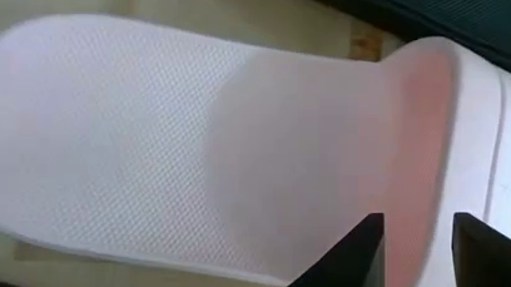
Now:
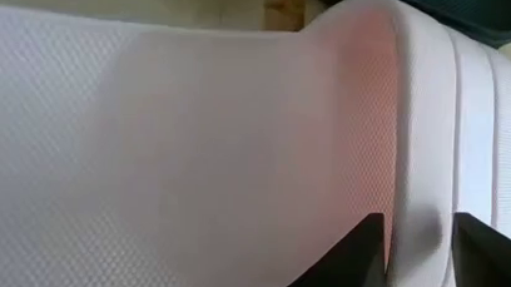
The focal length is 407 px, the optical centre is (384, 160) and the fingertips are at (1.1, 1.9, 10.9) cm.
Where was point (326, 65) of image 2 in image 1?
[394, 93]
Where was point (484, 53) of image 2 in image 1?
out of view
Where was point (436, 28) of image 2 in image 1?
[487, 69]
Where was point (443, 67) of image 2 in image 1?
[489, 103]
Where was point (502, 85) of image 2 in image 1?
out of view
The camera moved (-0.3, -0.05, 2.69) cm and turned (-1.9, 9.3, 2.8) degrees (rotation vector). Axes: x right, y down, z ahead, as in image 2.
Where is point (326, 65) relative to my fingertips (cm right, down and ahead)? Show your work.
Same point in image 1: (394, 93)
Lens distortion: small
Without the rotation = (394, 93) rotated by (1.9, -9.3, -2.8) degrees = (324, 80)
Shift in y = 80 - 65 = 15 px
Pixels from centre = 80 - 160 = -80 px
Depth = (focal length * move down - pixels from centre * move ahead) / shift = (407 * (-0.05) - (-80) * 2.69) / 15 = (-20.35 - (-215.2)) / 15 = 194.85 / 15 = 13.0 cm
Right of the camera = (x - centre x) * depth / focal length = (326 - 384) * 13.0 / 407 = -1.9 cm
Down from the camera = (y - centre y) * depth / focal length = (65 - 160) * 13.0 / 407 = -3.0 cm
Offset = (right, down, depth) - fingertips = (-1.9, -3.0, 13.0) - (1.1, 1.9, 10.9) = (-3.0, -4.9, 2.1) cm
Between the fingers? no
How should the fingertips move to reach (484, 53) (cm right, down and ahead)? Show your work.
Same point in image 1: out of view, so can't triangulate
Depth ~ 13.4 cm
Right of the camera = (x - centre x) * depth / focal length = (484 - 384) * 13.4 / 407 = 3.3 cm
Down from the camera = (y - centre y) * depth / focal length = (53 - 160) * 13.4 / 407 = -3.5 cm
Offset = (right, down, depth) - fingertips = (3.3, -3.5, 13.4) - (1.1, 1.9, 10.9) = (2.2, -5.4, 2.5) cm
Between the fingers? no
